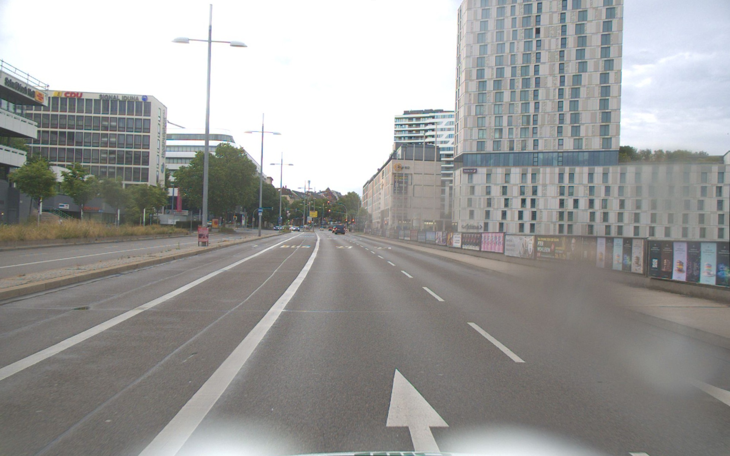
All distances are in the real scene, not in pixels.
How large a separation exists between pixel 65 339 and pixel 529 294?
9827 millimetres

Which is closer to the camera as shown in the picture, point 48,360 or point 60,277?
point 48,360

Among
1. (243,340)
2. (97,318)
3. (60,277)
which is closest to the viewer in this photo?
(243,340)

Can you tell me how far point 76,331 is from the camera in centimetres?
904

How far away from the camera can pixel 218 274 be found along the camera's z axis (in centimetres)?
1904

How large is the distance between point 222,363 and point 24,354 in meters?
2.46

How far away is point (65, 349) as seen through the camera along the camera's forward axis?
7570 millimetres

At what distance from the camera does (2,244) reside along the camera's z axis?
35.7 meters

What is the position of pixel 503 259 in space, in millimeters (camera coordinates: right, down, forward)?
(5910, 1499, 27388)

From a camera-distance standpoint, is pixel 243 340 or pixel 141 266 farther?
pixel 141 266

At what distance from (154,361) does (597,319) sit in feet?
23.9

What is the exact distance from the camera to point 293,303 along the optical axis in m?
12.2

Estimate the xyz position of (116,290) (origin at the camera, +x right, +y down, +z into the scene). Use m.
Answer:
(-5.97, 1.48, 14.40)

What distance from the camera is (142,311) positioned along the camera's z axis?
1100cm

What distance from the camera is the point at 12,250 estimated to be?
35395 millimetres

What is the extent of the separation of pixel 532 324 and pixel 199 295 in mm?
7379

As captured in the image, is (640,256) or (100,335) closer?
(100,335)

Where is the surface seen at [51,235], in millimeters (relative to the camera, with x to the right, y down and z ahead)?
(-22362, 753, 42938)

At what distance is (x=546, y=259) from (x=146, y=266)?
47.7 ft

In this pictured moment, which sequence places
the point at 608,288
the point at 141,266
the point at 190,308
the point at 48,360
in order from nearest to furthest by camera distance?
the point at 48,360 < the point at 190,308 < the point at 608,288 < the point at 141,266

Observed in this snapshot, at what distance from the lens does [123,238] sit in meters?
56.1

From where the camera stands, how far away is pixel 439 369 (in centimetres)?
670

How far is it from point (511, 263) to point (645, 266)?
9005 mm
